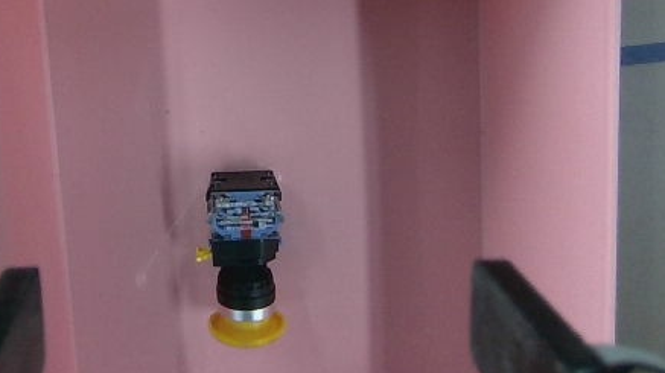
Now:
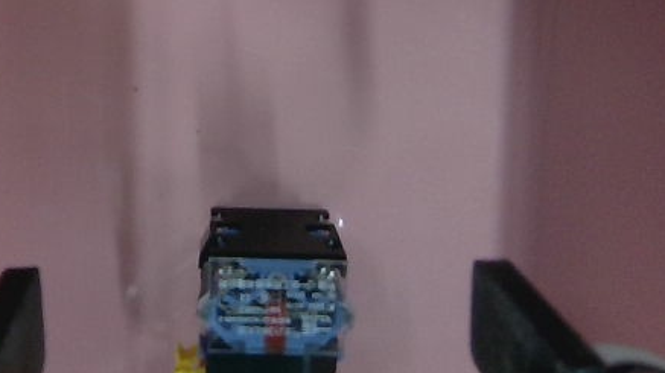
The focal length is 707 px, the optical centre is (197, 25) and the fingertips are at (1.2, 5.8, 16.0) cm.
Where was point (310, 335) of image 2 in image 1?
[263, 229]
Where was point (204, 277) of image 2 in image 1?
[208, 205]
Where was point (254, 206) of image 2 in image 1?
[234, 170]
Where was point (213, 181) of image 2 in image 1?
[211, 159]
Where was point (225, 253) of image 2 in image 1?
[218, 190]
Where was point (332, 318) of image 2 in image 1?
[273, 220]
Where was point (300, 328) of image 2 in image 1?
[258, 225]
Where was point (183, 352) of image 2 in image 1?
[200, 249]
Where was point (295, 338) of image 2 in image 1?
[256, 231]
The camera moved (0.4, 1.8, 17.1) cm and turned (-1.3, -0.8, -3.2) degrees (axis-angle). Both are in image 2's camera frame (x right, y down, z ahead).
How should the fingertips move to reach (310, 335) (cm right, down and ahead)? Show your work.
Match in image 1: (263, 229)
Lens distortion: small
Without the rotation = (263, 229) rotated by (1.3, 0.8, 3.2) degrees = (262, 216)
Parallax in y = 216 - 335 = -119 px
Pixels from centre = 216 - 25 = 191 px
Depth = (focal length * move down - pixels from centre * move ahead) / parallax = (707 * 1.8 - 191 * 17.1) / (-119) = (1272.6 - 3266.1) / (-119) = -1993.5 / (-119) = 16.8 cm
Right of the camera = (x - centre x) * depth / focal length = (310 - 197) * 16.8 / 707 = 2.7 cm
Down from the camera = (y - centre y) * depth / focal length = (335 - 25) * 16.8 / 707 = 7.4 cm
From the fingertips = (right, down, depth) - fingertips = (2.7, 7.4, 16.8) - (1.2, 5.8, 16.0) = (1.5, 1.6, 0.8) cm
If I closed now, would that point be between the fingertips? maybe
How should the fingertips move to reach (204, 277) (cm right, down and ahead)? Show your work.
Match in image 1: (208, 205)
Lens distortion: small
Without the rotation = (208, 205) rotated by (1.3, 0.8, 3.2) degrees = (208, 189)
Parallax in y = 189 - 277 = -88 px
Pixels from centre = 189 - 25 = 164 px
Depth = (focal length * move down - pixels from centre * move ahead) / parallax = (707 * 1.8 - 164 * 17.1) / (-88) = (1272.6 - 2804.4) / (-88) = -1531.8 / (-88) = 17.4 cm
Right of the camera = (x - centre x) * depth / focal length = (204 - 197) * 17.4 / 707 = 0.2 cm
Down from the camera = (y - centre y) * depth / focal length = (277 - 25) * 17.4 / 707 = 6.2 cm
From the fingertips = (right, down, depth) - fingertips = (0.2, 6.2, 17.4) - (1.2, 5.8, 16.0) = (-1.0, 0.4, 1.4) cm
If I closed now, would that point be between the fingertips? maybe
